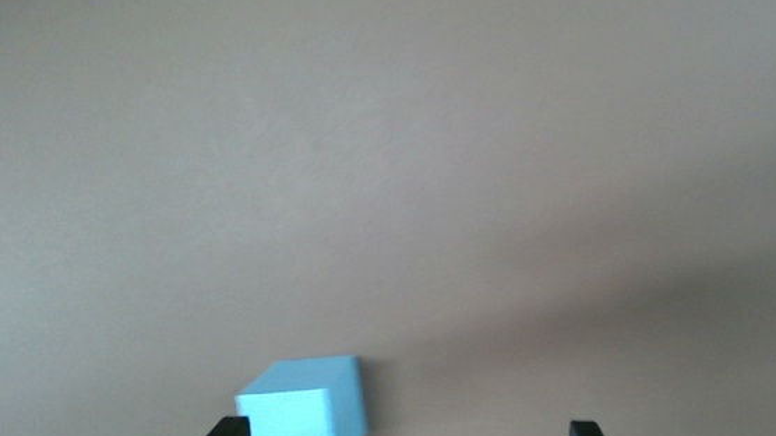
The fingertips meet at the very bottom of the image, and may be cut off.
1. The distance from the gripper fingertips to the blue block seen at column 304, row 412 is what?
0.184 m
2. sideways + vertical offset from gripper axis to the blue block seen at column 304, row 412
0.075 m to the left and 0.066 m down
